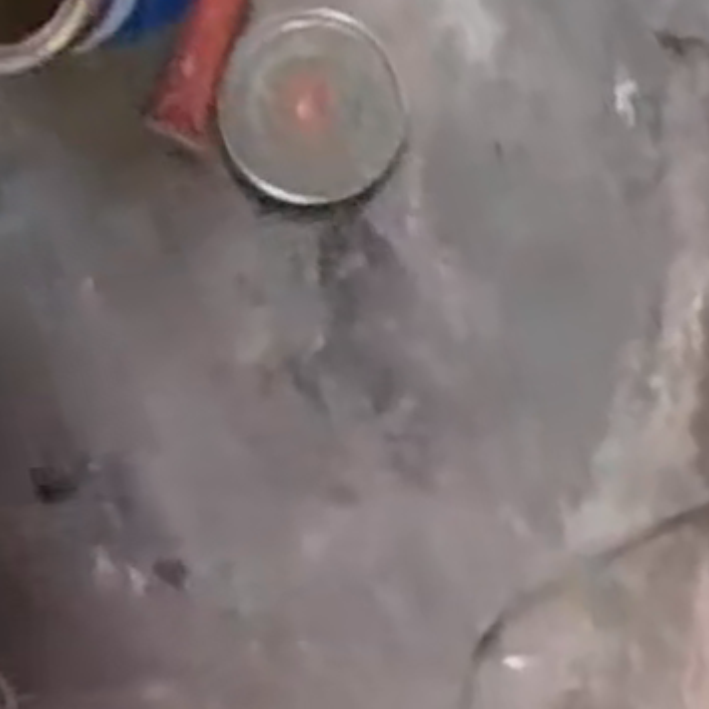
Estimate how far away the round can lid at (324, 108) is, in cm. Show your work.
Endpoints: (316, 7), (314, 209)
True span ≈ 16.7 cm
Span in the image = √((316 − 314)² + (209 − 7)²) = 202 px
Focal length ≈ 1460 px
Distance = focal length × true span / span in the image = 1460 × 16.7 / 202 = 120.7 cm
